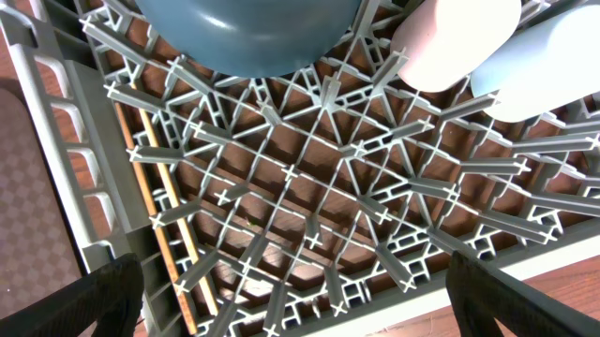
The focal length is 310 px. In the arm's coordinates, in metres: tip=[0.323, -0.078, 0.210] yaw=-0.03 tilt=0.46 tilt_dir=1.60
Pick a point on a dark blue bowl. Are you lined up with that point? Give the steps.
Dark blue bowl: pixel (250, 37)
Going straight down, the gripper lands at: (304, 207)
Error right in the image ~ -0.038 m
Error up in the image ~ 0.133 m
Image right, in the arm's axes = (cos(yaw), sin(yaw)) = (cos(-0.03), sin(-0.03)) = (1.000, -0.030)
Image up, in the arm's axes = (-sin(yaw), cos(yaw)) = (0.030, 1.000)
Move = error right * image right + error up * image up = -0.038 * (1.000, -0.030) + 0.133 * (0.030, 1.000) = (-0.034, 0.134) m
New position = tip + move = (0.323, -0.078) + (-0.034, 0.134) = (0.289, 0.056) m
Length of the move = sqrt((-0.034)**2 + 0.134**2) = 0.138 m
Lined up (within 0.02 m)? 0.138 >= 0.02, so no
